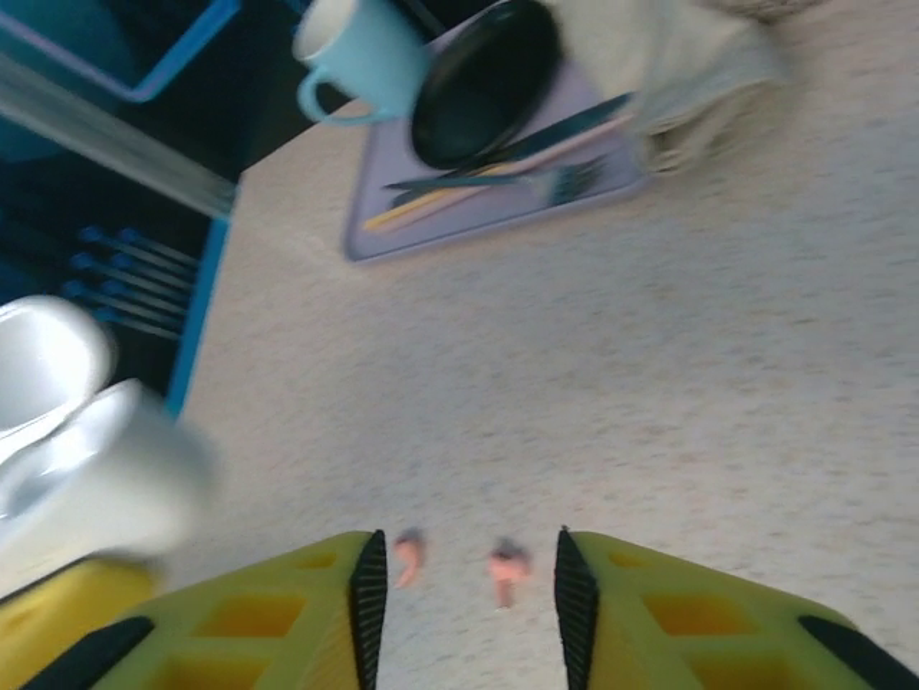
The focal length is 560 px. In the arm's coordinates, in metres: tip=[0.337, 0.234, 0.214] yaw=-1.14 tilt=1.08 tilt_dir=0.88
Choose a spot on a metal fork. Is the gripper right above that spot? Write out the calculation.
Metal fork: at (556, 186)
Going straight down, the gripper lands at: (777, 598)
Error right in the image ≈ -0.072 m
Error up in the image ≈ 0.250 m
Image right, in the arm's axes = (cos(yaw), sin(yaw)) = (cos(-1.14), sin(-1.14)) = (0.418, -0.909)
Image up, in the arm's axes = (-sin(yaw), cos(yaw)) = (0.909, 0.418)
Move = error right × image right + error up × image up = -0.072 × (0.418, -0.909) + 0.250 × (0.909, 0.418) = (0.197, 0.170) m
Goal = tip + move = (0.337, 0.234) + (0.197, 0.170) = (0.534, 0.404) m
Length of the move = √(0.197² + 0.170²) = 0.260 m
Lined up (within 0.02 m)? 0.260 ≥ 0.02, so no
